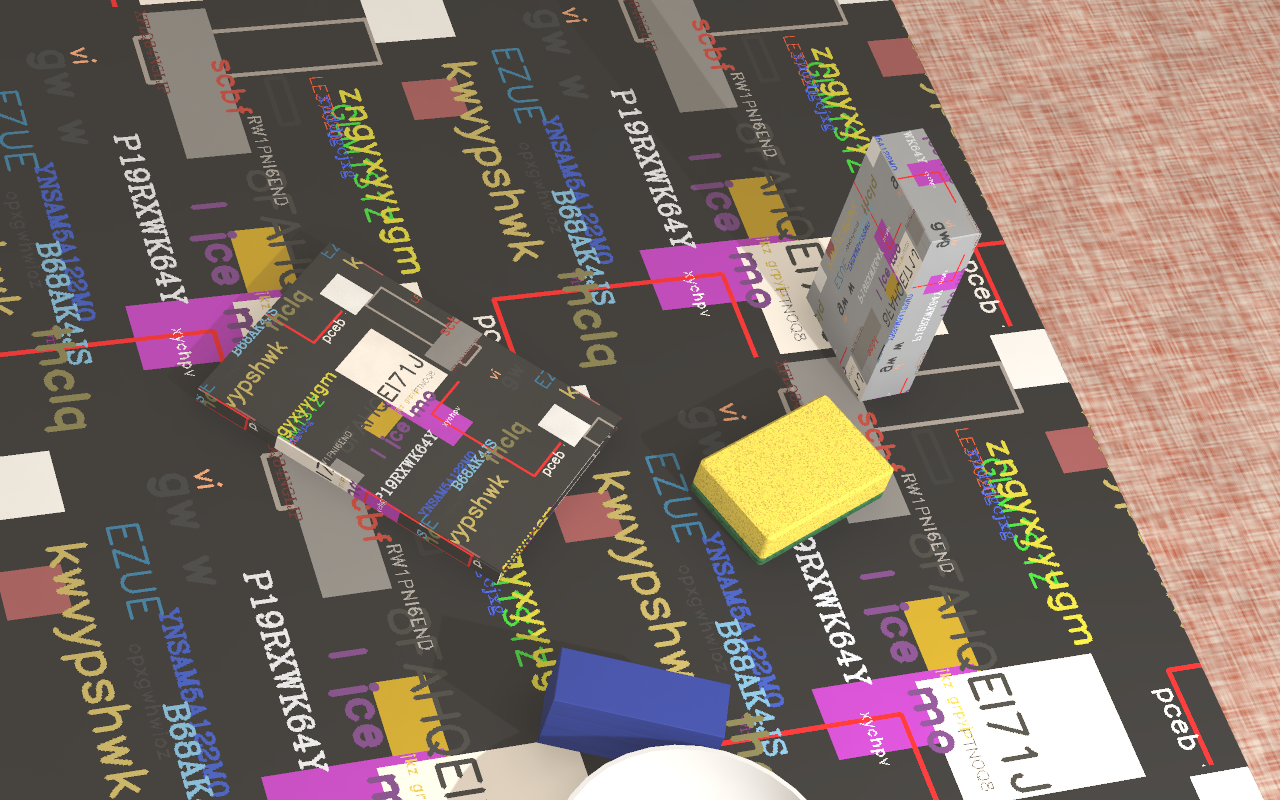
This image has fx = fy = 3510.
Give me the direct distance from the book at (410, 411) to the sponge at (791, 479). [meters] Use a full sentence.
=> The sponge at (791, 479) lies at a distance from the book at (410, 411) of about 0.25 meters.
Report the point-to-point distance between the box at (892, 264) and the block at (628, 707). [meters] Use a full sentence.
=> The box at (892, 264) and the block at (628, 707) sit about 0.36 meters from each other.
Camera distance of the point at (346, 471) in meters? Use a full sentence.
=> The estimated depth of the point at (346, 471) from the camera is 2.18 meters.
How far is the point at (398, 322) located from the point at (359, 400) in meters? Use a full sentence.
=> Measured in 3D, the distance from the point at (398, 322) to the point at (359, 400) is 0.07 meters.
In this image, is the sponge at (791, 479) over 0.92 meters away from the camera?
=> yes
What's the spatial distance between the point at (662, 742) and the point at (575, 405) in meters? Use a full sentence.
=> distance from the point at (662, 742) to the point at (575, 405) is roughly 0.26 meters
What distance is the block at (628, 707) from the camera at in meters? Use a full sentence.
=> The block at (628, 707) lies at roughly 2.08 meters from the camera.
